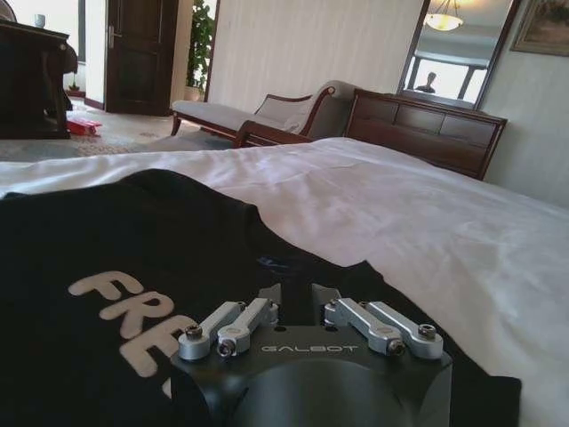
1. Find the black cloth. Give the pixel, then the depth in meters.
x=107, y=239, 0.33 metres
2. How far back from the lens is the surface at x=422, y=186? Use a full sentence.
The camera sees the surface at x=422, y=186 at a depth of 0.85 metres.
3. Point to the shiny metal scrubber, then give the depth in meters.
I'd need a view that shows the shiny metal scrubber, and this one doesn't.
